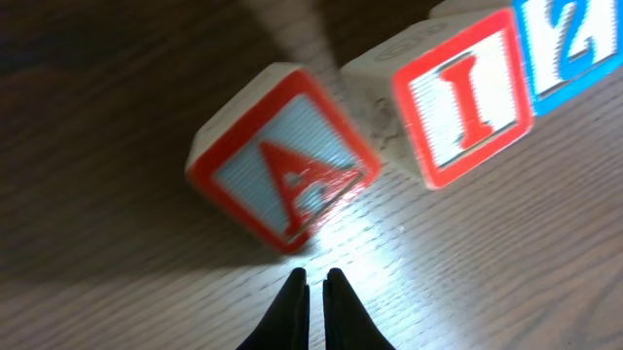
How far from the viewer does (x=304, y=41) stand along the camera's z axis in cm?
8.3

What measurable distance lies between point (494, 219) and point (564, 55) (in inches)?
2.82

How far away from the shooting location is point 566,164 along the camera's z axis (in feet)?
0.413

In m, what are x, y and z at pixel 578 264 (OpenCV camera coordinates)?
(0.128, 0.043, 0.152)

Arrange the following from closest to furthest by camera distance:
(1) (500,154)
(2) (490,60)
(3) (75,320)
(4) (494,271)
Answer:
(2) (490,60) → (3) (75,320) → (1) (500,154) → (4) (494,271)

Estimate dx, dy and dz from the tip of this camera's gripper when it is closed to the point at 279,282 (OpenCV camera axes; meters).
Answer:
(-0.011, 0.002, 0.011)

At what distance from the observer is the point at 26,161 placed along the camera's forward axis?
7.4 centimetres

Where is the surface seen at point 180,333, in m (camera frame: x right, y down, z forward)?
(-0.043, 0.052, 0.102)

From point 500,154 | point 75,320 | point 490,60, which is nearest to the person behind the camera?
point 490,60

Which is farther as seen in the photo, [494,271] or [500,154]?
[494,271]

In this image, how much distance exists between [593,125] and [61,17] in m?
0.174

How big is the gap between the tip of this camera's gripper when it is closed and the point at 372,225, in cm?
3.0

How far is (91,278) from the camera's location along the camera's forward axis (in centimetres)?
8.8

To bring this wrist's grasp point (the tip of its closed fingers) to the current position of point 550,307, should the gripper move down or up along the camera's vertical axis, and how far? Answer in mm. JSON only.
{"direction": "down", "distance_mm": 33}

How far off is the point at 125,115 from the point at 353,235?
0.076 meters

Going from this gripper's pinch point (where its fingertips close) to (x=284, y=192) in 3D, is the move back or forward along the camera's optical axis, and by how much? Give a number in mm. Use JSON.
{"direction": "back", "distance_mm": 33}

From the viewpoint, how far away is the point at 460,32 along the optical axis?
62 millimetres

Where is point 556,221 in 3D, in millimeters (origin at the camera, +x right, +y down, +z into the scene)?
(105, 20, 136)

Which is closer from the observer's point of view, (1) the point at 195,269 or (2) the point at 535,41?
(2) the point at 535,41

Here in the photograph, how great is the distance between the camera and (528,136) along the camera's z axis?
0.115m

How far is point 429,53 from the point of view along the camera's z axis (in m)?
0.062

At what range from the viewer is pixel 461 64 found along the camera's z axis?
0.211ft

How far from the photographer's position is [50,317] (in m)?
0.088

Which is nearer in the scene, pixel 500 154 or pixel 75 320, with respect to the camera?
pixel 75 320

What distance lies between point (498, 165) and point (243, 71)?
9.6 centimetres

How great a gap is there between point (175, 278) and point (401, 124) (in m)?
0.079
